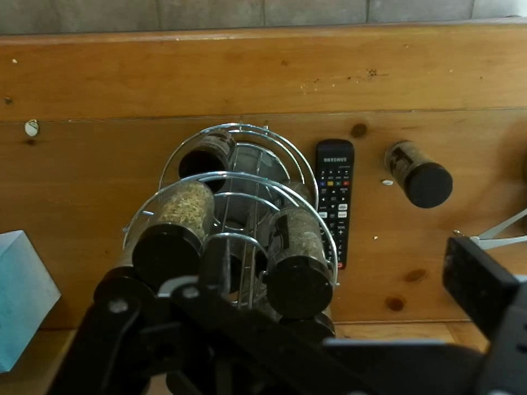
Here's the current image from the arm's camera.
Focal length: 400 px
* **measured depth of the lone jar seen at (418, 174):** 38 centimeters
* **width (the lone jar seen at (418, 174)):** 4 centimeters
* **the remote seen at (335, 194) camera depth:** 46 centimeters
